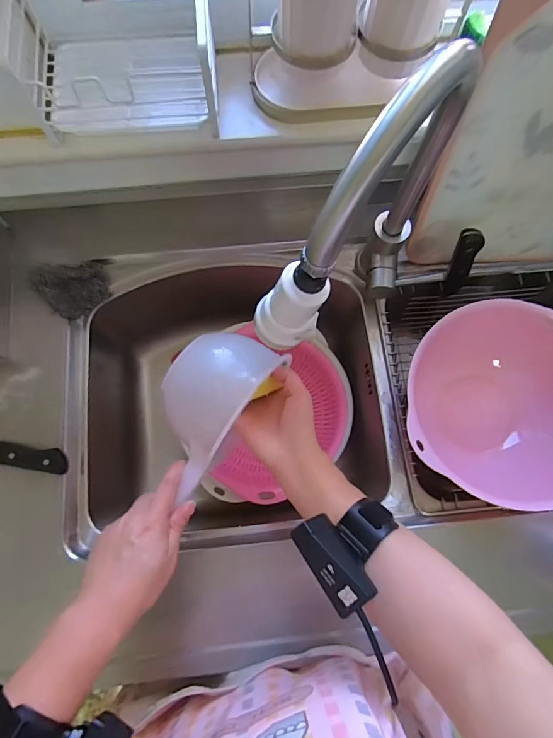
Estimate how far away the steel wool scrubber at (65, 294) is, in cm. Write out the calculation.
Edges: (29, 282), (110, 282)
True size ~ 10.8 cm
Size in pixels = 110 - 29 = 81 px
Focal length ~ 420 px
Distance = focal length * true size / size in pixels = 420 * 10.8 / 81 = 56.0 cm
